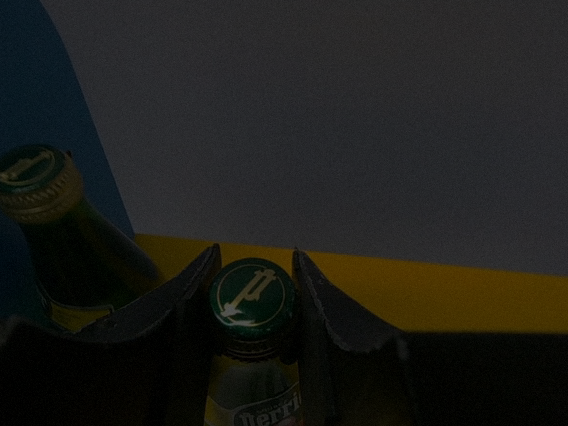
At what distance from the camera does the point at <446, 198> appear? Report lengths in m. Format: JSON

{"answer_m": 0.510}

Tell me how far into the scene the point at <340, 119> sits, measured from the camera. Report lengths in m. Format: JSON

{"answer_m": 0.425}

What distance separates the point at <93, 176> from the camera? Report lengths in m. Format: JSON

{"answer_m": 0.243}

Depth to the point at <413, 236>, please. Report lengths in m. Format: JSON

{"answer_m": 0.572}

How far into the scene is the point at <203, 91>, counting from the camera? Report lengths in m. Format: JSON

{"answer_m": 0.409}

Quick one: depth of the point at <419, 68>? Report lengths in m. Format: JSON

{"answer_m": 0.374}

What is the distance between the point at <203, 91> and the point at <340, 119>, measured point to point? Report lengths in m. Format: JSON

{"answer_m": 0.155}

